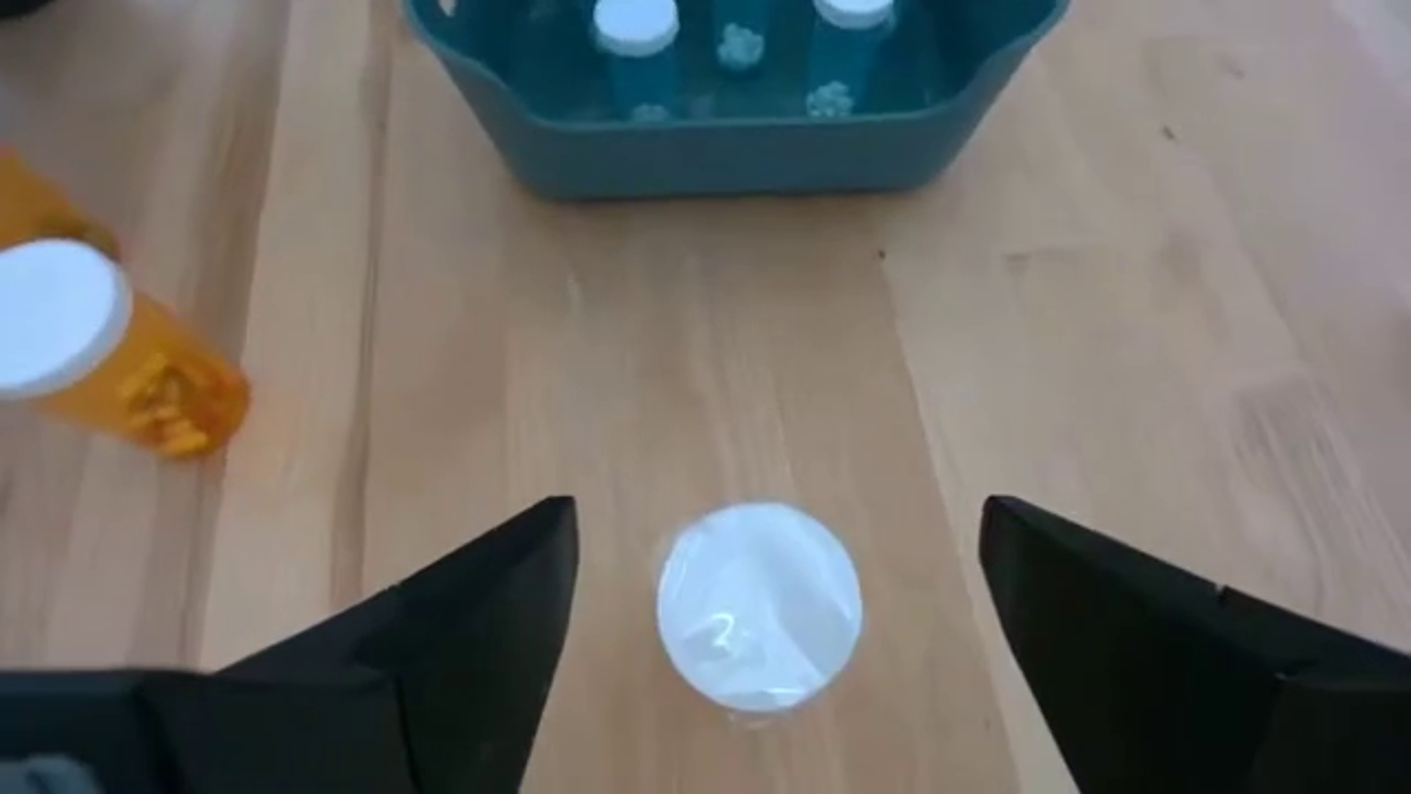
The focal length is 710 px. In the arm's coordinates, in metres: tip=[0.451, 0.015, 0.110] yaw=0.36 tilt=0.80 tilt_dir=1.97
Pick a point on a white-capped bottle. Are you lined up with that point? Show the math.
White-capped bottle: pixel (759, 612)
Going straight down, the gripper lands at: (764, 583)
Error right in the picture ≈ -0.002 m
Error up in the picture ≈ -0.006 m
Picture right, in the arm's axes = (cos(yaw), sin(yaw)) = (cos(0.36), sin(0.36)) = (0.936, 0.352)
Picture up, in the arm's axes = (-sin(yaw), cos(yaw)) = (-0.352, 0.936)
Move = error right × picture right + error up × picture up = -0.002 × (0.936, 0.352) + (-0.006) × (-0.352, 0.936) = (0.000, -0.006) m
Target = tip + move = (0.451, 0.015) + (0.000, -0.006) = (0.451, 0.009) m
Distance to move = √(0.000² + (-0.006)²) = 0.006 m
Lined up (within 0.02 m)? 0.006 < 0.02, so yes
